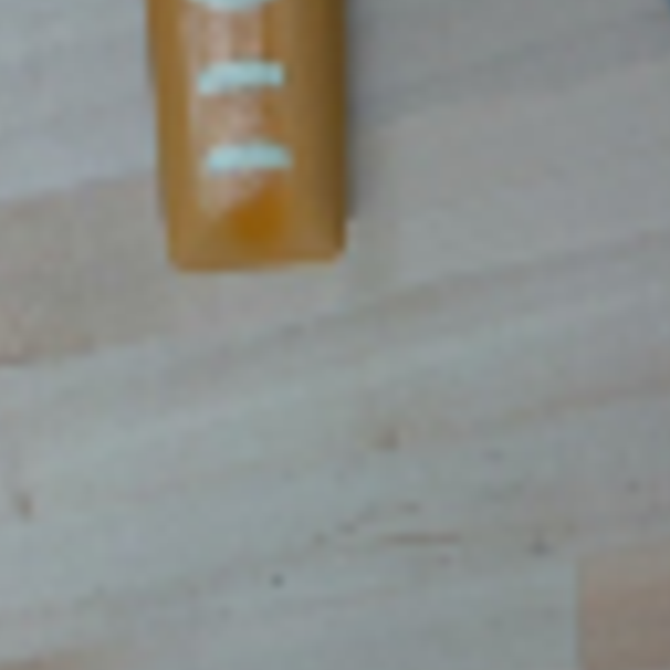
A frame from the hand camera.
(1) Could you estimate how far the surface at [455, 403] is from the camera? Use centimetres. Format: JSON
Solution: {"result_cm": 38.6}
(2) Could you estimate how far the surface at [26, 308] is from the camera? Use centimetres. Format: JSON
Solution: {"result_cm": 37.4}
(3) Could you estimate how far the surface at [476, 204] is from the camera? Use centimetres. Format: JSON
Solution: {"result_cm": 36.8}
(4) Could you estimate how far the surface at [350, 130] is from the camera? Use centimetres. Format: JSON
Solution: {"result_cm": 36.2}
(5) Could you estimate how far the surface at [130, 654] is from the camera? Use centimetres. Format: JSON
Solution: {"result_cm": 41.0}
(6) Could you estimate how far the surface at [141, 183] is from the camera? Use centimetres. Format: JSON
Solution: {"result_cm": 36.4}
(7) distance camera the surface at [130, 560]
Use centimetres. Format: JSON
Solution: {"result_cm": 40.0}
